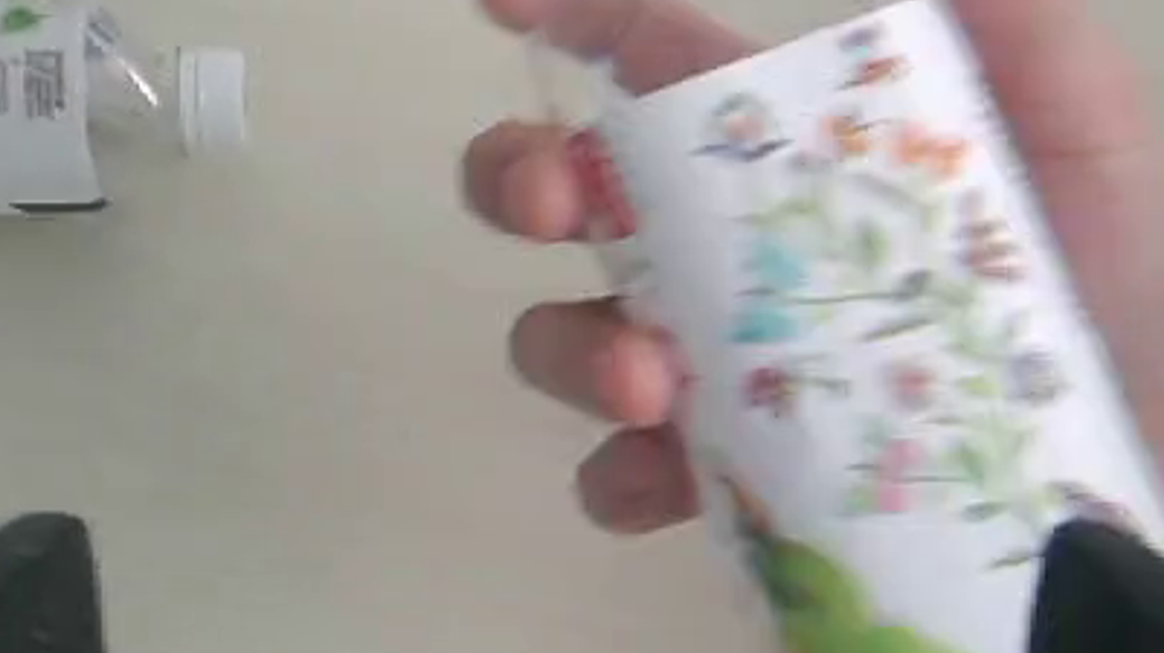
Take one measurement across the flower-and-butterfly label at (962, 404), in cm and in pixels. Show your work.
Real span ≈ 5.3 cm
Edges: (713, 506), (1097, 349)
Apparent span = √((1097 - 713)² + (506 - 349)²) = 415 px
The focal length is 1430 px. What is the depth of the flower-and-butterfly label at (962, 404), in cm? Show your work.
Depth = focal length · real span / apparent span = 1430 · 5.3 / 415 = 18.3 cm
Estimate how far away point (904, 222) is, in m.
0.18
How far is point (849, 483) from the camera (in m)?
0.17
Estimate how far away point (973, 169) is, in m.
0.18
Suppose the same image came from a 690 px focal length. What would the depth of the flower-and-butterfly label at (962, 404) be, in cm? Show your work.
Depth = focal length · real span / apparent span = 690 · 5.3 / 415 = 8.8 cm
